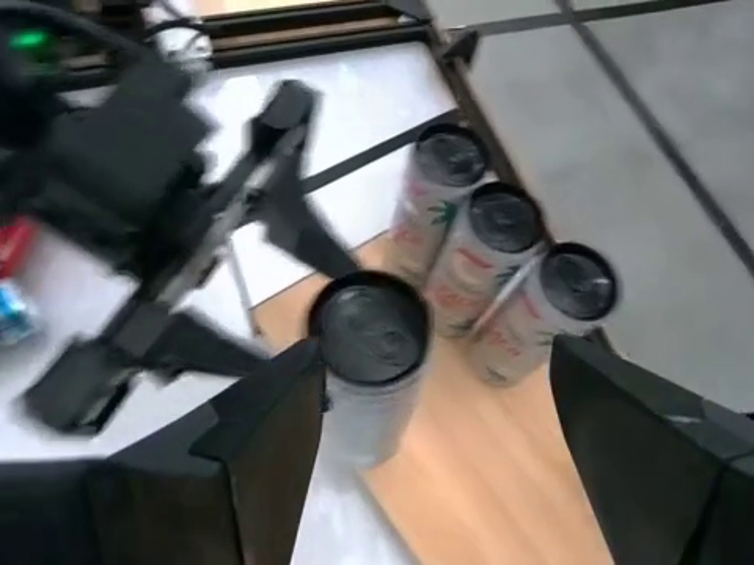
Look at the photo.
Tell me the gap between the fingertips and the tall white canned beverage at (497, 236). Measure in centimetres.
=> 22.9
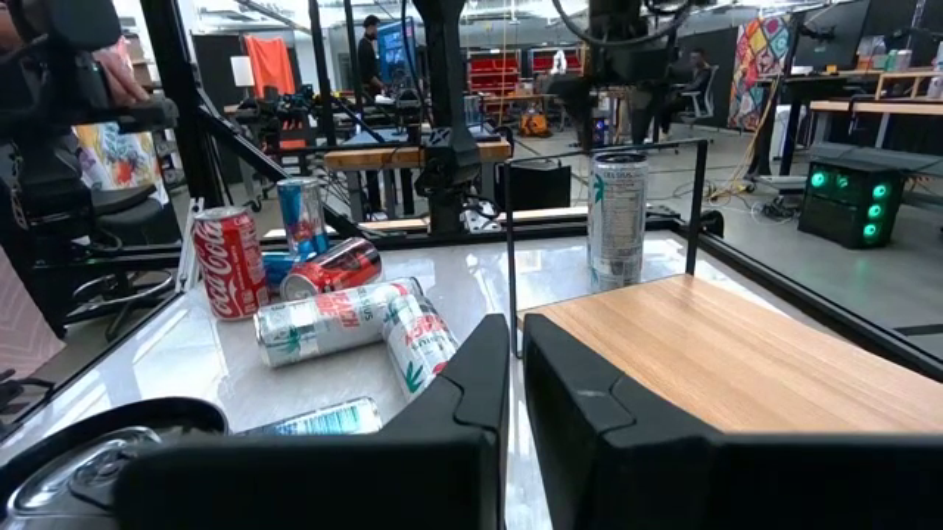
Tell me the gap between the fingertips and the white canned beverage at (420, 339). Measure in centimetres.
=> 26.1
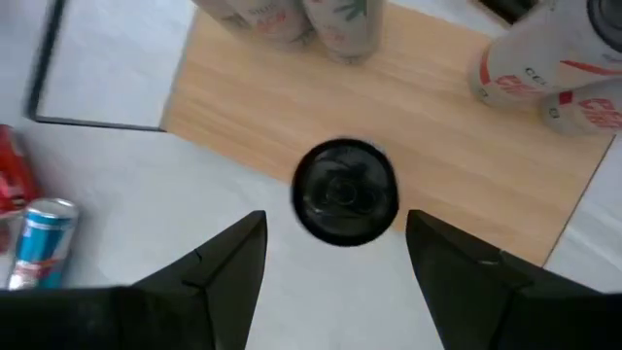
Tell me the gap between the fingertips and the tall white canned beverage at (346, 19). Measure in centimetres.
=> 14.3
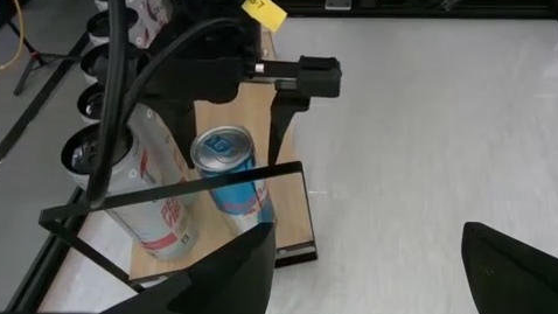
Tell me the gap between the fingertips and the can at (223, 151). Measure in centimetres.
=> 23.3
